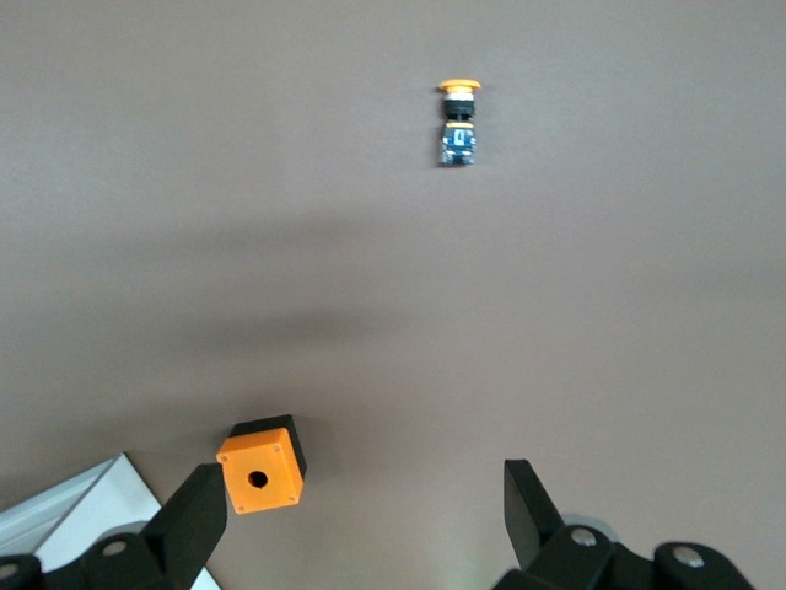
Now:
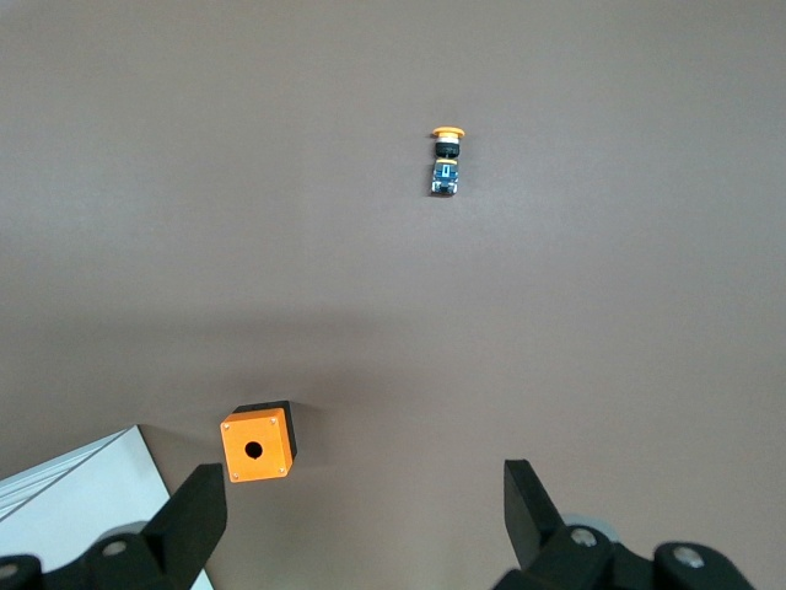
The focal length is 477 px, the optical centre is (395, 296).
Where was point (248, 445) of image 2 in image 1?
[251, 475]
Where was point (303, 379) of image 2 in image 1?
[306, 390]
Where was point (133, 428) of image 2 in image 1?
[120, 457]
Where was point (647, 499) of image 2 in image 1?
[692, 486]
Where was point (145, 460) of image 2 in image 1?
[138, 490]
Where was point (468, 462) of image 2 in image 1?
[497, 464]
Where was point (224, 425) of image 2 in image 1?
[221, 456]
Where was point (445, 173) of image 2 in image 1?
[458, 141]
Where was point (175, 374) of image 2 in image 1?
[157, 395]
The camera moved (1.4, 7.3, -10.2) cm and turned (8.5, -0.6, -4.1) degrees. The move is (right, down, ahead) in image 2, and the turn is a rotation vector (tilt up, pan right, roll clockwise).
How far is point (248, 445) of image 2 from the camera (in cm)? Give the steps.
Match in image 1: (251, 475)
Lens distortion: small
With the camera's turn undone = (251, 475) rotated by (-8.5, 0.6, 4.1) degrees = (231, 549)
Shift in y = 549 - 445 = 104 px
Pixels from centre = 549 - 296 = 253 px
Depth = (focal length · move down - pixels from centre · move ahead) / shift = (477 · 7.3 - 253 · (-10.2)) / 104 = (3482.1 - (-2580.6)) / 104 = 6062.7 / 104 = 58.3 cm
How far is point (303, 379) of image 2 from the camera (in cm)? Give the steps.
Match in image 1: (306, 390)
Lens distortion: small
With the camera's turn undone = (306, 390) rotated by (-8.5, 0.6, 4.1) degrees = (298, 459)
Shift in y = 459 - 379 = 80 px
Pixels from centre = 459 - 296 = 163 px
Depth = (focal length · move down - pixels from centre · move ahead) / shift = (477 · 7.3 - 163 · (-10.2)) / 80 = (3482.1 - (-1662.6)) / 80 = 5144.7 / 80 = 64.3 cm
